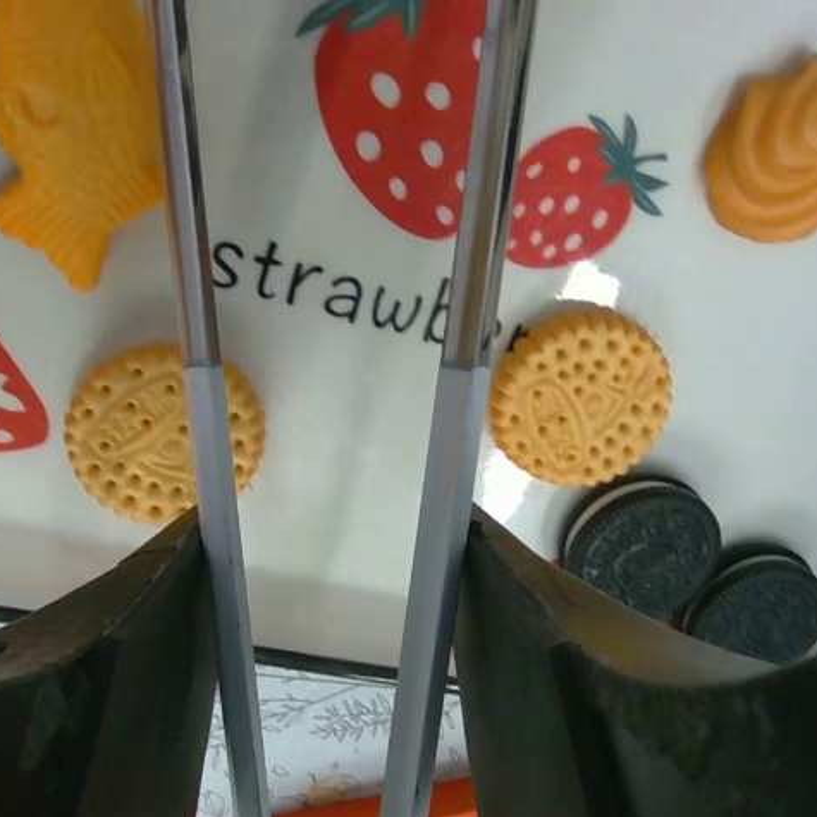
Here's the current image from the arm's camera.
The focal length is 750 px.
Would you need to add to the swirl's x-coordinate to reach the centre's x? Format: JSON
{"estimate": "no"}

Scanning sideways across the image, starting from which edge, left or right, would the swirl turn up later? Format: JSON
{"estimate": "left"}

